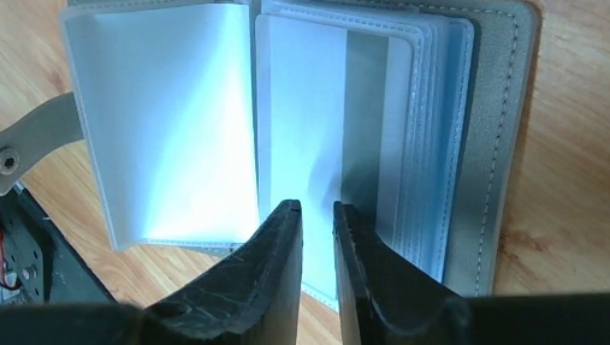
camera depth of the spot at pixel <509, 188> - 131 mm
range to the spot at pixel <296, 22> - 142 mm
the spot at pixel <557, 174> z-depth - 122 mm
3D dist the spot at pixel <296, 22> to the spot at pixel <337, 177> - 45 mm
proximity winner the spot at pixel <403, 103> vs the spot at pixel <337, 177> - the spot at pixel <403, 103>
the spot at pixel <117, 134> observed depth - 170 mm
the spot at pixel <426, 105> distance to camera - 123 mm
